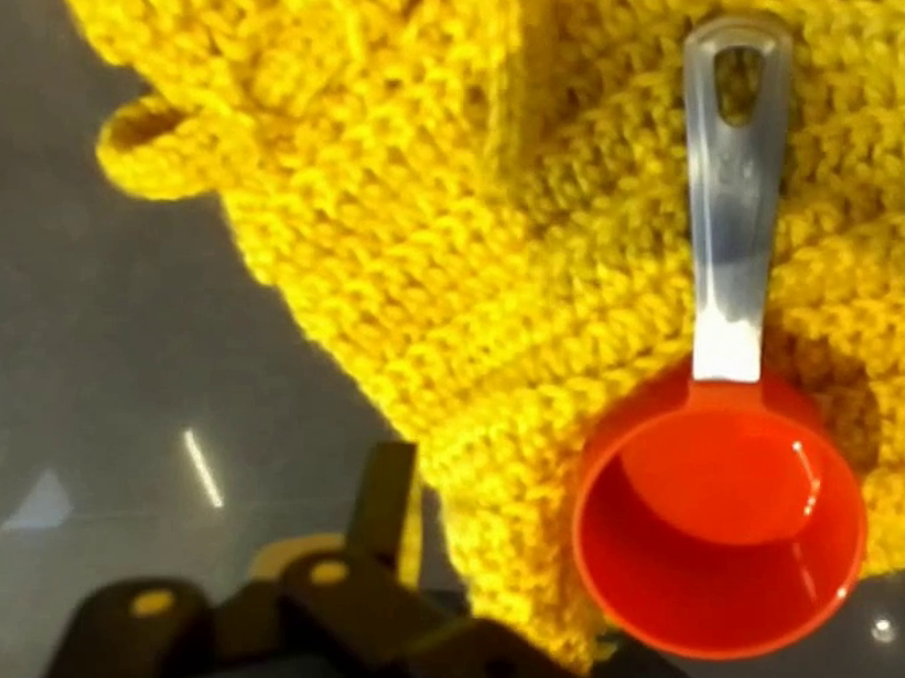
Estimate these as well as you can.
Operator: Tell me if the metal handle would slide into a 0.04 m opening without touching the sides.
Robot: yep
Operator: What is the real-world size of the metal handle at its longest, in m?
Robot: around 0.070 m
